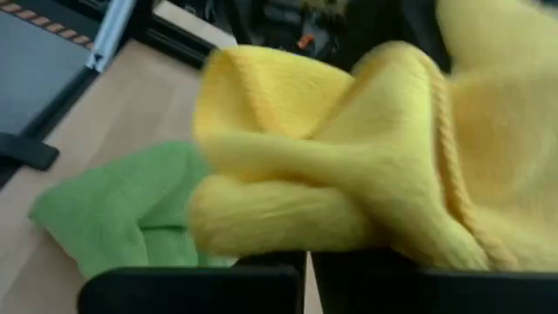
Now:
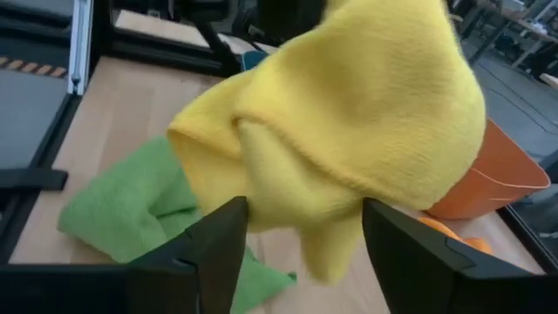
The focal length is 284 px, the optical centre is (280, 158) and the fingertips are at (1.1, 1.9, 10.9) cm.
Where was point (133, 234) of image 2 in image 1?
[113, 246]
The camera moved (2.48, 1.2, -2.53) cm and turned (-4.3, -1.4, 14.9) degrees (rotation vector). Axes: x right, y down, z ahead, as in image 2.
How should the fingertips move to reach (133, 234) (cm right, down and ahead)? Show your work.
Match in image 1: (113, 246)
Lens distortion: small
Without the rotation = (113, 246) rotated by (4.3, 1.4, -14.9) degrees = (150, 260)
Parallax in y = 260 - 234 = 26 px
Pixels from centre = 260 - 158 = 102 px
Depth = (focal length * move down - pixels from centre * move ahead) / parallax = (284 * 1.2 - 102 * (-2.53)) / 26 = (340.8 - (-258.06)) / 26 = 598.86 / 26 = 23.0 cm
Right of the camera = (x - centre x) * depth / focal length = (133 - 280) * 23.0 / 284 = -11.9 cm
Down from the camera = (y - centre y) * depth / focal length = (234 - 158) * 23.0 / 284 = 6.2 cm
Offset = (right, down, depth) - fingertips = (-11.9, 6.2, 23.0) - (1.1, 1.9, 10.9) = (-13.0, 4.3, 12.1) cm
Would closing now pinch that exact spot? no
